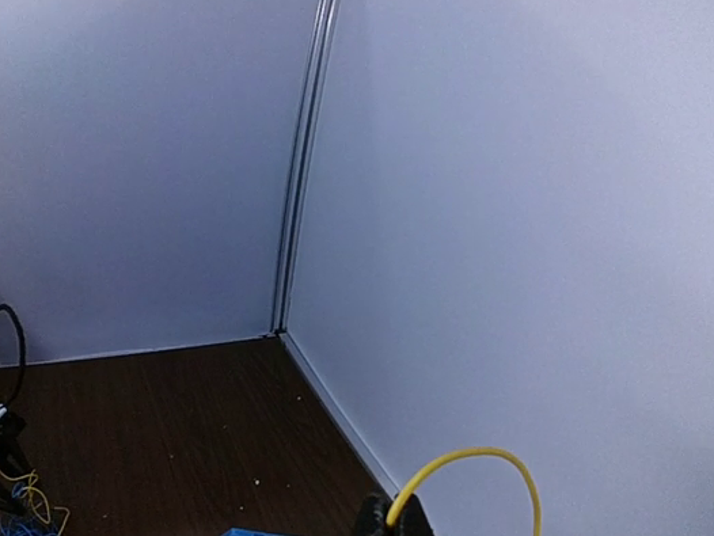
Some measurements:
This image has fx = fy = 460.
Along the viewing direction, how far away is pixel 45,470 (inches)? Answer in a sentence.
That's 21.4 inches.
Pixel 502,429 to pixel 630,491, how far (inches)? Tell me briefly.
Roughly 6.9 inches in a straight line.
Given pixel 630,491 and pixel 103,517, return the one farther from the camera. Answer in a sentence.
I think pixel 103,517.
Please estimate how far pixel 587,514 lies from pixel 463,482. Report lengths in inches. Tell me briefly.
About 7.6 inches.
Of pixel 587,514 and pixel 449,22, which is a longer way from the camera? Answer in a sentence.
The more distant is pixel 449,22.
